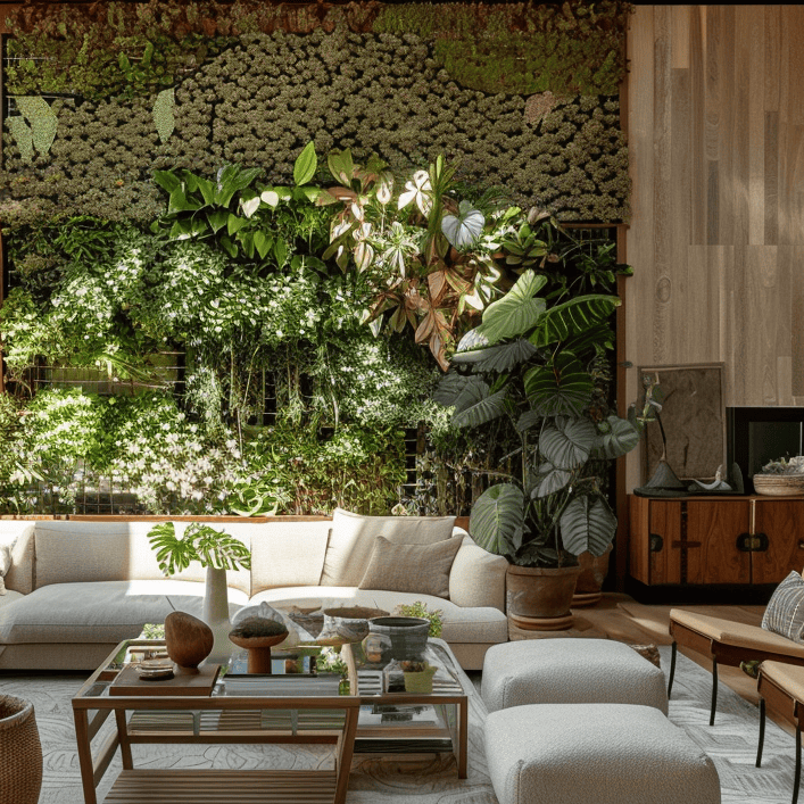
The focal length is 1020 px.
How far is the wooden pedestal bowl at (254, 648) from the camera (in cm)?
362.5
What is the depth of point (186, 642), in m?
3.578
